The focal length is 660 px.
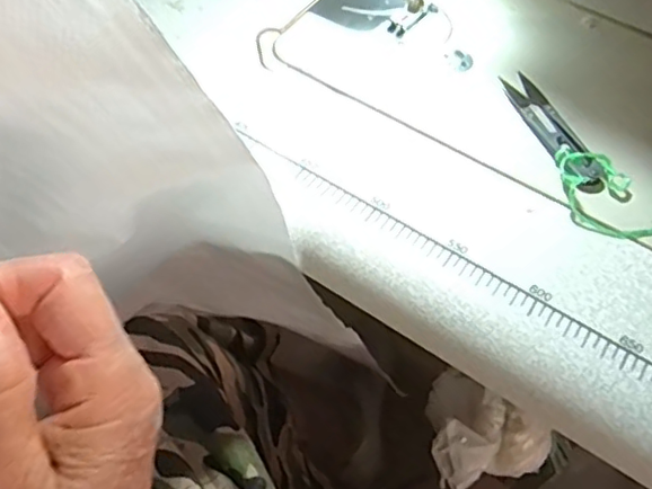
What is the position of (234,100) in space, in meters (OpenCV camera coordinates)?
(-0.058, -0.090, 0.416)

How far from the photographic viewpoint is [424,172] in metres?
0.394

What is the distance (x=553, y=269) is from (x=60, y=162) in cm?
25.1

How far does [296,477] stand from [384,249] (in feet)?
1.242

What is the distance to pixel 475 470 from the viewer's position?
490mm

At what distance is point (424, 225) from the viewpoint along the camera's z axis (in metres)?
0.368

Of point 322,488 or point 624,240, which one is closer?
point 624,240

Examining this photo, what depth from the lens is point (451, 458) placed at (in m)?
0.490

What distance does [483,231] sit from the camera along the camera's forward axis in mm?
367

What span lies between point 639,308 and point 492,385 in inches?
3.38

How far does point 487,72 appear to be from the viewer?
0.440 m

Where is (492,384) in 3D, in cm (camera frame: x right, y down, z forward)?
(8.8, 7.4, 34.9)

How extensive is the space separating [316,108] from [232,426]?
0.767 ft

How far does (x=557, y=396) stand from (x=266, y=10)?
316 mm

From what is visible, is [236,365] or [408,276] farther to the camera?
[236,365]

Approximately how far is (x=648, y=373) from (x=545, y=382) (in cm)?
4.9

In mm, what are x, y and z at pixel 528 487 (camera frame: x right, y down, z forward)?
(270, 325, 885)

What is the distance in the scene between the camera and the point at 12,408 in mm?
170

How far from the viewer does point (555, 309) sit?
342mm

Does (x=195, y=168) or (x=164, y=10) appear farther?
(x=164, y=10)

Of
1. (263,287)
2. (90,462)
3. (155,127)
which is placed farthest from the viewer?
(263,287)

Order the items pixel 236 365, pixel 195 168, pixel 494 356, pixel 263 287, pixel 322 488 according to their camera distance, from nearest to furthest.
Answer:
1. pixel 195 168
2. pixel 494 356
3. pixel 263 287
4. pixel 236 365
5. pixel 322 488

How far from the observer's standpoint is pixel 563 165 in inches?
15.33
